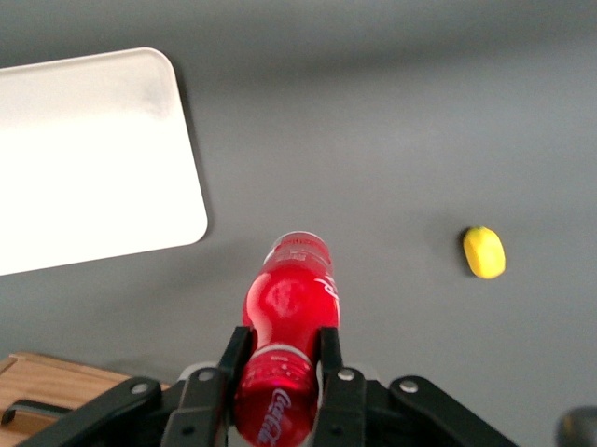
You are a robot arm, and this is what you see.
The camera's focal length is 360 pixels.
A string stretched from the coke bottle at (287,325) to the point at (241,268) would measure 398 millimeters.
Of the two, the coke bottle at (287,325) and the point at (241,268), the farther is the point at (241,268).
The difference in camera distance, the point at (47,315) minus the point at (200,30), is 80 millimeters.
The image puts the point at (47,201) at a depth of 496 millimeters.
